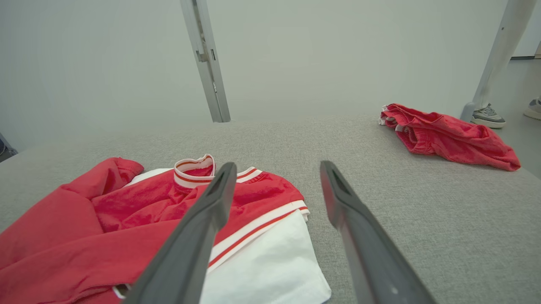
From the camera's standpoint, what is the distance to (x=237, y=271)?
6.47 inches

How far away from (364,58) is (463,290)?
719 mm

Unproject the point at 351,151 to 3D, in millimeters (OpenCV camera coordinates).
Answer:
(128, 2, 328)

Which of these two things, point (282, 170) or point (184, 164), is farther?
point (282, 170)

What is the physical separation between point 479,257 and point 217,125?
1.513ft

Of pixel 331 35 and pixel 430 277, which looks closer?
pixel 430 277

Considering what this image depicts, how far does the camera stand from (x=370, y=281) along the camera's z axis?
0.059 metres

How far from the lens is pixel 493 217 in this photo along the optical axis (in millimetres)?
212

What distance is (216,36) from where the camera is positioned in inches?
26.81

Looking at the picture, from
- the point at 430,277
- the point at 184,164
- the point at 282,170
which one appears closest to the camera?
the point at 430,277

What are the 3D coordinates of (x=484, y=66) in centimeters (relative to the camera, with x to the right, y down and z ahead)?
(77.4, -30.4, 71.0)

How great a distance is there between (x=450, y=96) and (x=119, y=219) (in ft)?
3.450

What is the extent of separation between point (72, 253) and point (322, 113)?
781mm

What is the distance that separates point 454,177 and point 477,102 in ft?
2.592

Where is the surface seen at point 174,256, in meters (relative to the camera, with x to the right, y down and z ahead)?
(-0.027, 0.030, 0.059)

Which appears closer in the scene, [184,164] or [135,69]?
[184,164]

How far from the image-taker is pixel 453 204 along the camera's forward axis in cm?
23.0

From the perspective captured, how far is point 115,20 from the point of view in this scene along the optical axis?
660 millimetres

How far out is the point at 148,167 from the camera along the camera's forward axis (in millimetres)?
336

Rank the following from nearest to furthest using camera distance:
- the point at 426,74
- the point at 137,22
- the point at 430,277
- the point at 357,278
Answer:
1. the point at 357,278
2. the point at 430,277
3. the point at 137,22
4. the point at 426,74

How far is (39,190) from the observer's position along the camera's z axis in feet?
1.045

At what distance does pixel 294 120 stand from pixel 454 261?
13.74 inches

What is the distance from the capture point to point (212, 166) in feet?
0.950
